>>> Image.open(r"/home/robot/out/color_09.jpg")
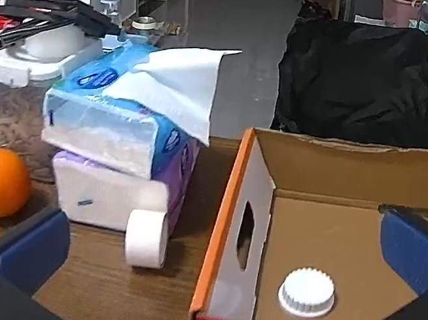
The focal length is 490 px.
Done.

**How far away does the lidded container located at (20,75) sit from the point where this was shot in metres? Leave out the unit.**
0.397

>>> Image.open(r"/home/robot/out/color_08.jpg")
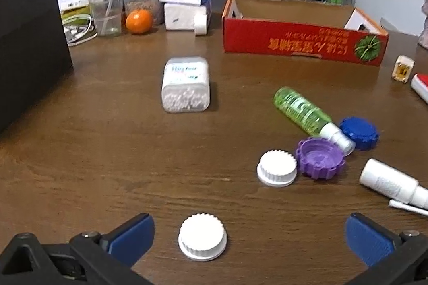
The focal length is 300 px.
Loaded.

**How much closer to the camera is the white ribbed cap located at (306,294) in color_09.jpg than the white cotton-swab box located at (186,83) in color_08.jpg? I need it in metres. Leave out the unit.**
0.054

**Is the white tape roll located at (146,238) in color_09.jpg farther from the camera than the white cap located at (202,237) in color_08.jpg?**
yes

